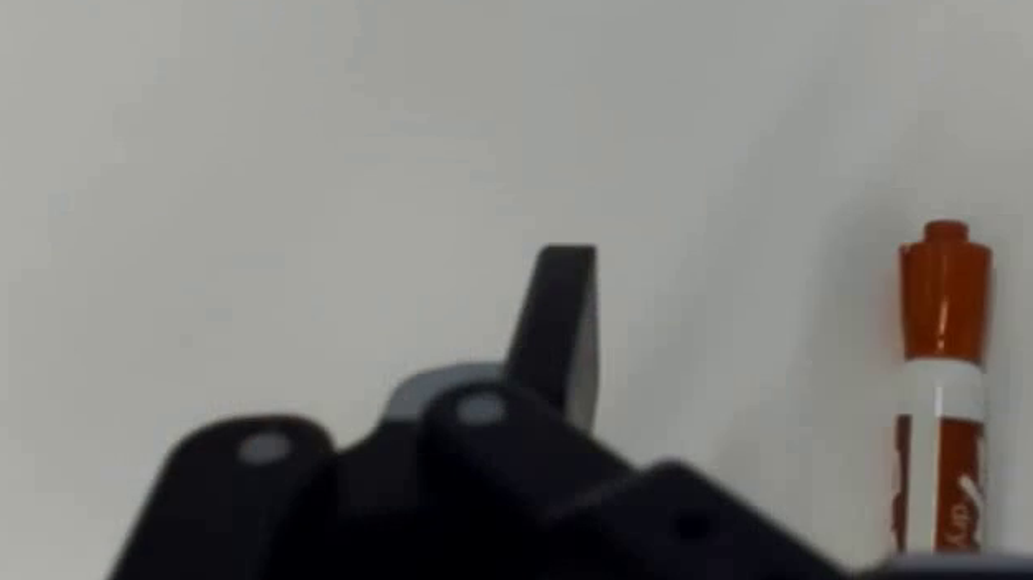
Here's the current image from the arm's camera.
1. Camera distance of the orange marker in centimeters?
23.7
